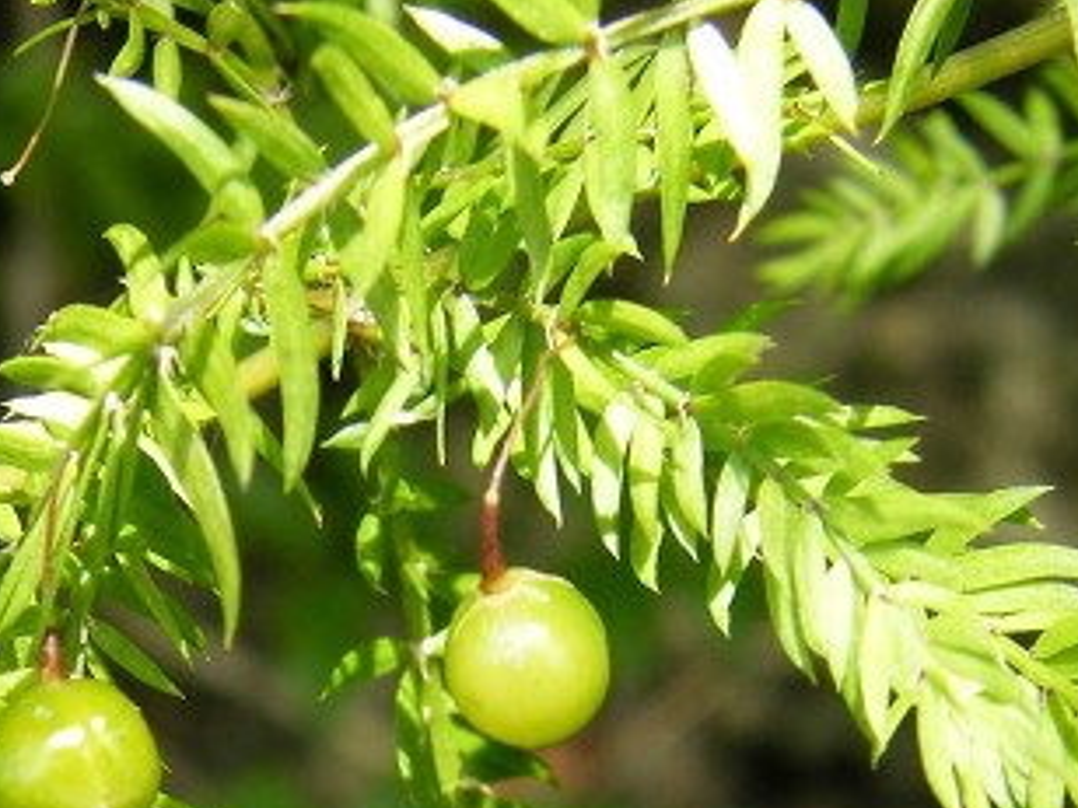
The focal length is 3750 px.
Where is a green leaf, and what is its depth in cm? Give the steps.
Position in the image: (292, 355)
Edge pixels: (281, 246), (295, 480)
Span in pixels = √((295 − 281)² + (480 − 246)²) = 234 px
Actual span ≈ 1.0 cm
Distance from the camera = focal length × actual span ÷ span in pixels = 3750 × 1.0 ÷ 234 = 16.0 cm
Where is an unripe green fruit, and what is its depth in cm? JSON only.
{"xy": [64, 781], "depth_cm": 16.4}
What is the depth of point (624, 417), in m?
0.18
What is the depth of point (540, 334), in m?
0.17
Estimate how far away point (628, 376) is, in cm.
17.7
